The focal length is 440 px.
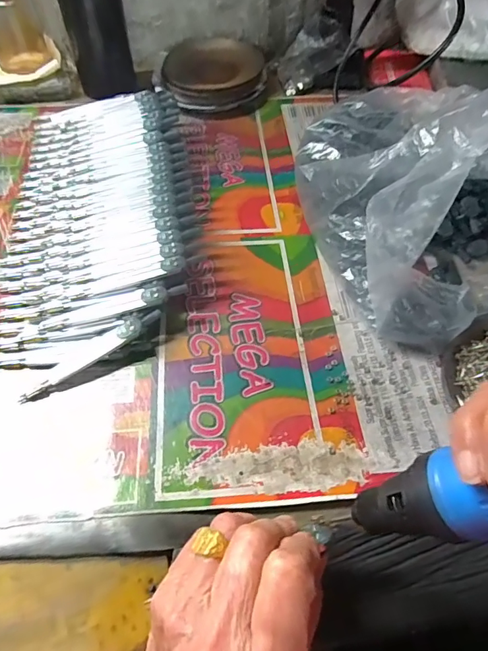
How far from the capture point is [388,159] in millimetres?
343

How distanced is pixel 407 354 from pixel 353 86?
0.386 meters

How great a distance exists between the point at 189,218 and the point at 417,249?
0.180 m

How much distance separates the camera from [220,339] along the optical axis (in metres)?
0.339

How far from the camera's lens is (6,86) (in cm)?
50.3

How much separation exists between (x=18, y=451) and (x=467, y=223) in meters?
0.402

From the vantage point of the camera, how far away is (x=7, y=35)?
1.665ft

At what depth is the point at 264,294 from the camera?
0.365 metres

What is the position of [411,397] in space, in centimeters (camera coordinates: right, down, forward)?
(11.8, 5.0, 31.2)

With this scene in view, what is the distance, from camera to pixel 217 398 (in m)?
0.310

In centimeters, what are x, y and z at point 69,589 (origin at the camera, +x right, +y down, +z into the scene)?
(-9.5, 14.4, 24.1)

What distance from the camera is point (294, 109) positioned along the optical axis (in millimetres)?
521

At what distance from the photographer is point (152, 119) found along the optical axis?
43.6cm

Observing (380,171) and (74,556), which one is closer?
(74,556)

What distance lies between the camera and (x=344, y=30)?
543 millimetres

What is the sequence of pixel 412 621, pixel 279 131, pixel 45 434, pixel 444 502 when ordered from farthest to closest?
pixel 279 131, pixel 45 434, pixel 412 621, pixel 444 502

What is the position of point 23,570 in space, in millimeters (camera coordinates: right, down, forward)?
(-123, 136, 247)

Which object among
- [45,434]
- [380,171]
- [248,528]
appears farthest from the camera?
[380,171]

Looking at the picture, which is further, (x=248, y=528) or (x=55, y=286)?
(x=55, y=286)

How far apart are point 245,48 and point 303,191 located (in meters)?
0.274

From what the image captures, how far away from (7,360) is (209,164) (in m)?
0.275

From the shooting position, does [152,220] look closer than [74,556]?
No

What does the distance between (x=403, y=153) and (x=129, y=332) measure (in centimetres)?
24.4
